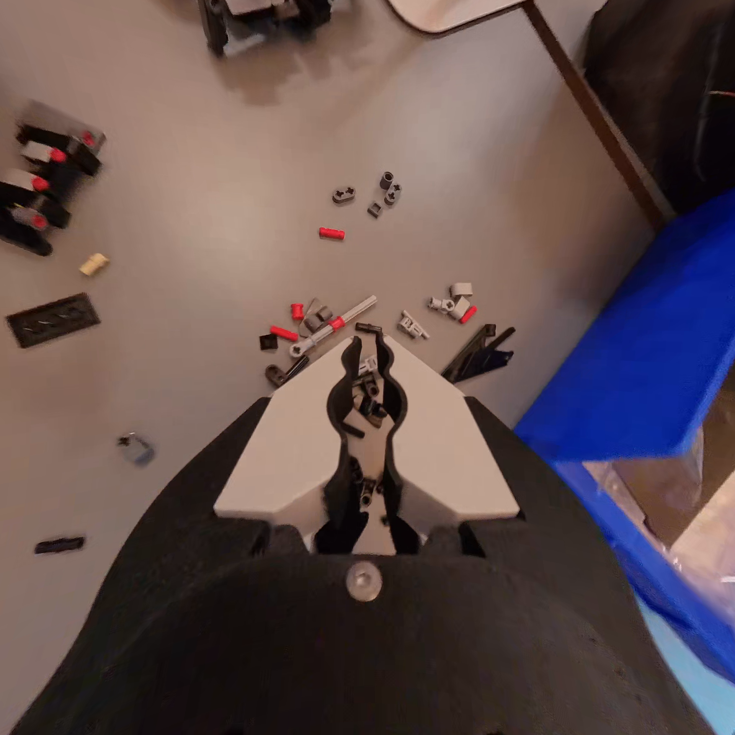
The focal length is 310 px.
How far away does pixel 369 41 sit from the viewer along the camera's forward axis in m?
0.217

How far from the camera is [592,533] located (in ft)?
0.197

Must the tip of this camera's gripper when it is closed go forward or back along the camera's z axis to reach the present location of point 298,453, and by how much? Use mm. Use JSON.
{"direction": "back", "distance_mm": 77}

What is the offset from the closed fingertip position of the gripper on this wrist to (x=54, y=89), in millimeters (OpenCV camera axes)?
(-163, -129, 8)

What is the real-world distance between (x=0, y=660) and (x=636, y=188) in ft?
1.679

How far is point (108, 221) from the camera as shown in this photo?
0.161m

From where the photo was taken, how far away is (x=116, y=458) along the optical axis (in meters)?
0.151

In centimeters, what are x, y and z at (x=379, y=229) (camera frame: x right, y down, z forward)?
(0.8, -9.1, 20.4)

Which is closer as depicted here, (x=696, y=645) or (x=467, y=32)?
(x=696, y=645)

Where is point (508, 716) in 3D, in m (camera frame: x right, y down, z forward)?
(0.017, 0.042, 0.037)

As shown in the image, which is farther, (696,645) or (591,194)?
(591,194)

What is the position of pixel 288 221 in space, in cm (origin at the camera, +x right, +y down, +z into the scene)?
(-4.8, -8.9, 18.7)

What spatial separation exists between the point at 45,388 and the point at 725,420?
409mm

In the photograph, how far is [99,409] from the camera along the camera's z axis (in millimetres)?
151

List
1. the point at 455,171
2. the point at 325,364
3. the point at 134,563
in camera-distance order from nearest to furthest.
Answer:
the point at 134,563
the point at 325,364
the point at 455,171

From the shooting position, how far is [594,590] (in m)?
0.052

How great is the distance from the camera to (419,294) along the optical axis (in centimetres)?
20.7

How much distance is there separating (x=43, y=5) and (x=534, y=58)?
1.096 feet

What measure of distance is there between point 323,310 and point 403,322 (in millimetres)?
50

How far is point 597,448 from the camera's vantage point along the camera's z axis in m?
0.141

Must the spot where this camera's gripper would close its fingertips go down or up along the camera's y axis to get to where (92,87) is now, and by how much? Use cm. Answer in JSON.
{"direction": "up", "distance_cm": 13.5}

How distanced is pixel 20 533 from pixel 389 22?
1.234ft

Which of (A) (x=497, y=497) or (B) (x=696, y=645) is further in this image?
(B) (x=696, y=645)

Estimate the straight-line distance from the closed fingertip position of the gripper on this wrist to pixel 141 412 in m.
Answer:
0.121

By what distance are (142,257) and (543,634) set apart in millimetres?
210

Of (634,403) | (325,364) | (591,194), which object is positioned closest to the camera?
(325,364)

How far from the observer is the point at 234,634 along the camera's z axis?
0.044m
